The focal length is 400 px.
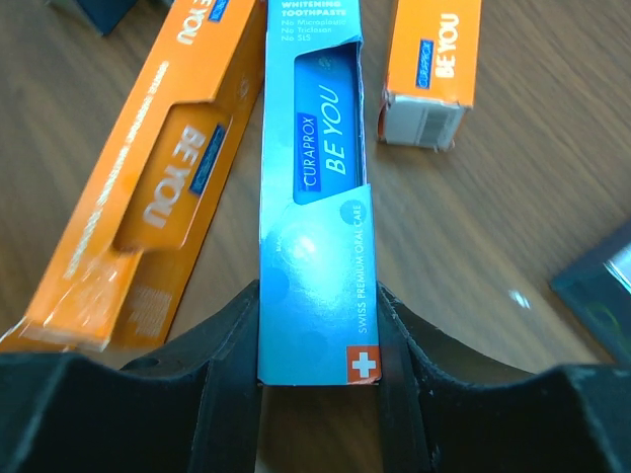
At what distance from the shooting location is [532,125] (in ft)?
0.587

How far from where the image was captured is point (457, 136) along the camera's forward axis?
18.0 cm

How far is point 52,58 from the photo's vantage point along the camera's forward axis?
0.679 ft

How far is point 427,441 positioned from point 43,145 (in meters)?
0.213

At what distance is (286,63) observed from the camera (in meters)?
0.147

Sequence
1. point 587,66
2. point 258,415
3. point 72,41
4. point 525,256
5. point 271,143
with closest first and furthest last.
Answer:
point 258,415 → point 271,143 → point 525,256 → point 587,66 → point 72,41

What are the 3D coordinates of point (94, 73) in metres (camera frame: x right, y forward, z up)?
(-0.112, 0.202, 0.083)

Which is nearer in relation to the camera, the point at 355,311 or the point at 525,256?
the point at 355,311

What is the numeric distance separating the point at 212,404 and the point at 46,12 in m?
0.243

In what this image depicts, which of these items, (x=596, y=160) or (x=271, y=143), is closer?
(x=271, y=143)

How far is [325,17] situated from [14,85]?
16.5 cm

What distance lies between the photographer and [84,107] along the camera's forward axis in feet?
0.648

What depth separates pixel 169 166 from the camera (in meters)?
0.155

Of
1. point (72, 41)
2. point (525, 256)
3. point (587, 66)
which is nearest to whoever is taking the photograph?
point (525, 256)

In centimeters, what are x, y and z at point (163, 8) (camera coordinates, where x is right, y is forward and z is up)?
(-8.0, 21.0, 12.0)

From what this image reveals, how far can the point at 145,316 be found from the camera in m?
0.148

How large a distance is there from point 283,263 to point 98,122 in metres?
0.135

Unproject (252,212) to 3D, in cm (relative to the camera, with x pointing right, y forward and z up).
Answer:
(-2.8, 17.7, 1.1)

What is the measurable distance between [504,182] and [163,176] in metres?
0.143

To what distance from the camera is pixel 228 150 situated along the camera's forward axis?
0.175 meters

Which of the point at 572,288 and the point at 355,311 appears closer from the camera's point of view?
the point at 355,311

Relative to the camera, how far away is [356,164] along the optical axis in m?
0.144

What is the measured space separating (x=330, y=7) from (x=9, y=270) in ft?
0.585
